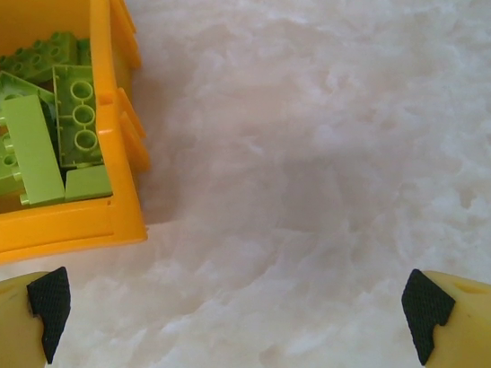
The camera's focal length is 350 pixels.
1. Estimate the left/right move needed to align the gripper with the orange bin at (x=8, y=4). Answer in cm.
15.0 centimeters to the left
2. Tell me the horizontal and vertical moves to align the end effector with the lime green rectangular plastic brick at (x=21, y=116). Answer in cm.
11.8 centimeters to the left / 0.7 centimeters up
3. To line the tool tip up with the orange bin, do you move up or down in the image?
Up
4. What's the camera depth reading for the orange bin? Answer in cm.
23.4 centimeters
5. how far in front of the tool tip is the lime green rectangular plastic brick at (x=21, y=116), along the approach
Answer in cm.
11.8 centimeters
